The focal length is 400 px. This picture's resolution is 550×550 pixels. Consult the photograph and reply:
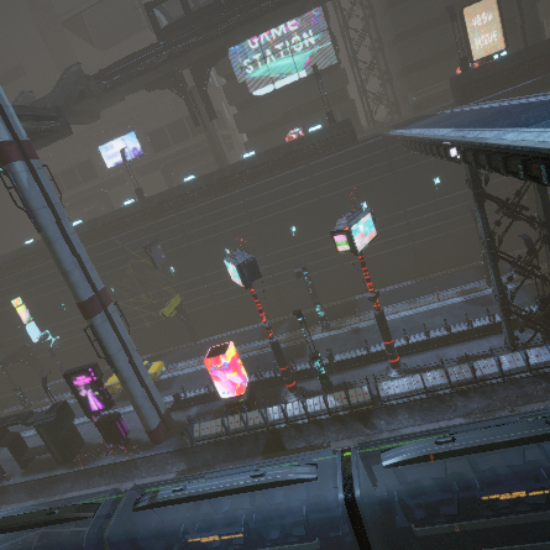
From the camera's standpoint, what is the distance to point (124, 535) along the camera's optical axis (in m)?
13.6

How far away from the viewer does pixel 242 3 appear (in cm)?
2827

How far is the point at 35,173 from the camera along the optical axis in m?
20.4

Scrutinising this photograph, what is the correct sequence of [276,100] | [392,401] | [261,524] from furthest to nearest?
[276,100]
[392,401]
[261,524]

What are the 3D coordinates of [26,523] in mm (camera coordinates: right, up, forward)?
(-8884, -8837, 14072)

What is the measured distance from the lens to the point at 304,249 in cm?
3359

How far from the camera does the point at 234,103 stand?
4039 cm

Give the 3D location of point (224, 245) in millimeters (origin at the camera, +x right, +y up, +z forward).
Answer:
(-4494, 2663, 34476)

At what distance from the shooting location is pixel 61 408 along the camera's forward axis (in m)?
25.7

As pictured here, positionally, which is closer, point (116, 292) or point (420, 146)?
point (420, 146)

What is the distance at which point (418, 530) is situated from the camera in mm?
10884

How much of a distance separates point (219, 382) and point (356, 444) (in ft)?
40.7

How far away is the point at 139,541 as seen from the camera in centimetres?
1285

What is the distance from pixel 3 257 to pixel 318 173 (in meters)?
31.8

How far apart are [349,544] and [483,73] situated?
30256 millimetres

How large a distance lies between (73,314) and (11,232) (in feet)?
77.4

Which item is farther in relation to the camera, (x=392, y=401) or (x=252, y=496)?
(x=392, y=401)

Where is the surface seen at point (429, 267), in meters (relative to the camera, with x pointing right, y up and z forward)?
(12.73, 0.68, 33.25)

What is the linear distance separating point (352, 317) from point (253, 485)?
20.5 meters

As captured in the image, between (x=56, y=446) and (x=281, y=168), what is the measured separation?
2567 centimetres

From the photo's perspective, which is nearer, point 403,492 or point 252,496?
point 403,492

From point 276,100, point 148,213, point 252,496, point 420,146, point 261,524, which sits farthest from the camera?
point 276,100

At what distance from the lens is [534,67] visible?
27.7m
